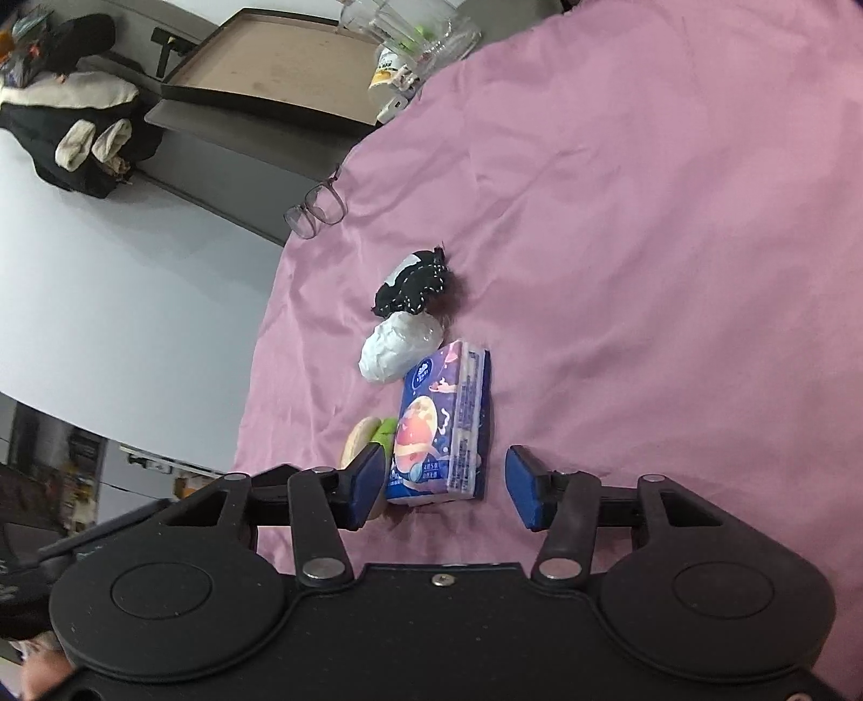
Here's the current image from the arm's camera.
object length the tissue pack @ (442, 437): 7.3 cm
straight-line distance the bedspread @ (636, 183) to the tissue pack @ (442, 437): 14.0 cm
